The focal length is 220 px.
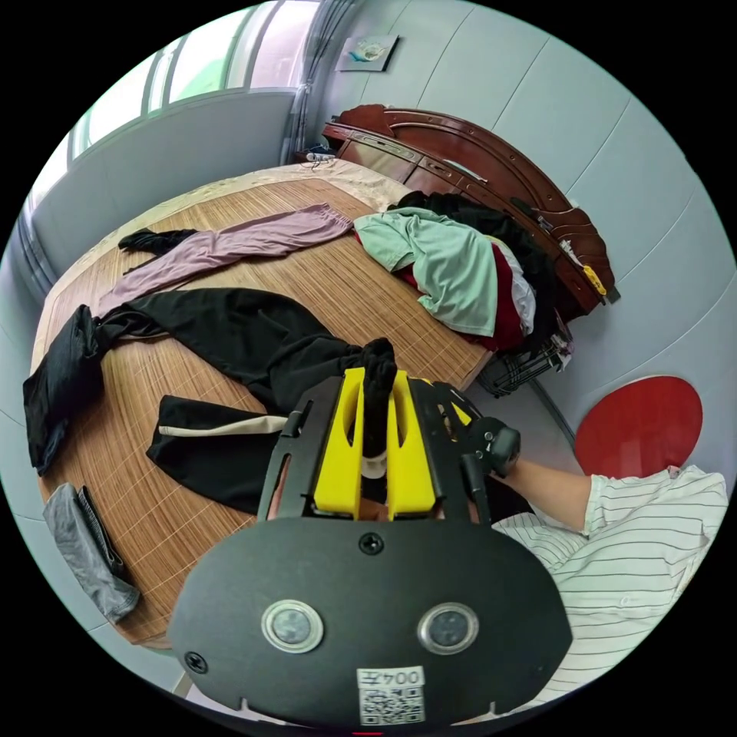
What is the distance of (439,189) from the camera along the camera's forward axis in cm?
103.0

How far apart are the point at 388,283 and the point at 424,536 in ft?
2.60

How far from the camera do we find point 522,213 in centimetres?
85.1

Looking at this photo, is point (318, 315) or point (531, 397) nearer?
point (318, 315)

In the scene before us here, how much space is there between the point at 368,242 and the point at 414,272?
254 mm

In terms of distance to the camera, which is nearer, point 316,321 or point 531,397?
point 316,321

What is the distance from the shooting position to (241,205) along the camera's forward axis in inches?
30.23

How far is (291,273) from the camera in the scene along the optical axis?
0.64 meters

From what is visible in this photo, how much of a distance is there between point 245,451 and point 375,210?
1258 millimetres

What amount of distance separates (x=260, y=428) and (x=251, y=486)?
0.403 ft

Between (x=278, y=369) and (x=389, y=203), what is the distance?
1221 millimetres

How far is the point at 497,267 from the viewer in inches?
24.89

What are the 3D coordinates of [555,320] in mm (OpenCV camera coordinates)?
(949, -278, 846)

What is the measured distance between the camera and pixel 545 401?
62.16 inches

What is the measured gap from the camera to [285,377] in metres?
0.46

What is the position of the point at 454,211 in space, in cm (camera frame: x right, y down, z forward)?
(38.1, -73.4, 76.7)

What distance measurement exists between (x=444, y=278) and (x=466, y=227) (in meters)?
0.27

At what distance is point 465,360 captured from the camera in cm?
67.8

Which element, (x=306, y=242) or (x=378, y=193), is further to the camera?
(x=378, y=193)

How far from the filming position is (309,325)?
0.56 meters

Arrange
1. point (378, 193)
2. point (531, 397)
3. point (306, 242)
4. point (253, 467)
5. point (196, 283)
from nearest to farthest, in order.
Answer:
point (253, 467) → point (196, 283) → point (306, 242) → point (378, 193) → point (531, 397)

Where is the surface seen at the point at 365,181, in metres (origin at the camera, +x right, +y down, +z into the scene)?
(-0.030, -1.324, 1.134)

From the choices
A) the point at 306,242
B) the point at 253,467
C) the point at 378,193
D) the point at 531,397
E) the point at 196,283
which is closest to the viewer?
the point at 253,467
